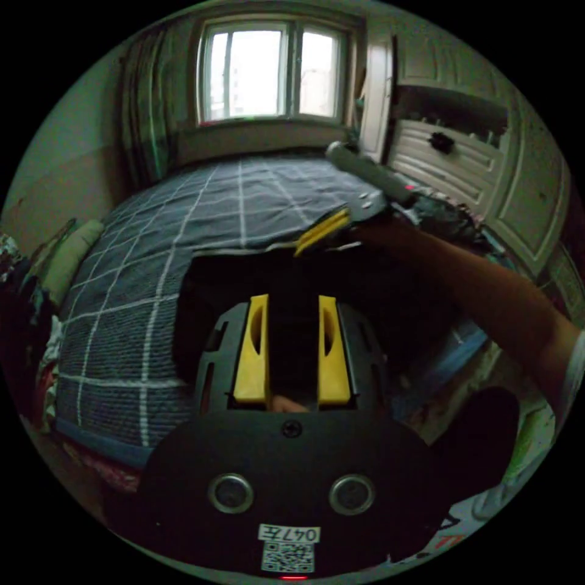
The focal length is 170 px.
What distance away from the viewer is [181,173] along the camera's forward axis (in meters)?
1.649

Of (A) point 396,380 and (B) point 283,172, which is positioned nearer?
(A) point 396,380

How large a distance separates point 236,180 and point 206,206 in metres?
0.598

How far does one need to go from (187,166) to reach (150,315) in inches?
111.24

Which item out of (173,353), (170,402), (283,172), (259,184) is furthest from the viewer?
(283,172)

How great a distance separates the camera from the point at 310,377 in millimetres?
335

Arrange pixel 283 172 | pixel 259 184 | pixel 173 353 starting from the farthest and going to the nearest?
pixel 283 172 > pixel 259 184 > pixel 173 353

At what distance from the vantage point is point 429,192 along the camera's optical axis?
100.4 centimetres

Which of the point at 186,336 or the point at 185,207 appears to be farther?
the point at 185,207

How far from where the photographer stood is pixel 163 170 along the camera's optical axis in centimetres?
159.1

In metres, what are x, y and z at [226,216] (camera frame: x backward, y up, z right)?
(-0.771, 0.407, -0.336)

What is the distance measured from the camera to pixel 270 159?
1.886 meters

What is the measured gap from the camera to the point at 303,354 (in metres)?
0.362

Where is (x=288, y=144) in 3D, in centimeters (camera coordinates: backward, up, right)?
(-212.6, 247.0, -8.7)

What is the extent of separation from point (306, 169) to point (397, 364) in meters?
1.930

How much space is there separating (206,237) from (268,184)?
0.783m

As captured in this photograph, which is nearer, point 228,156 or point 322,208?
point 322,208

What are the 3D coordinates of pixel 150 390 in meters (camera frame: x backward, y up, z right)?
(-0.278, -0.215, -0.331)

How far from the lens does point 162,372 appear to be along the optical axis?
0.312 m

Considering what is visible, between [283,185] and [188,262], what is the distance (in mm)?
976

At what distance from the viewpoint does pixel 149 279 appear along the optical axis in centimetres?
48.3

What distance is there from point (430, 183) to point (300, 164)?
1566 mm

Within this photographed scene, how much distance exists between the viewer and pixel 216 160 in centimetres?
198.0
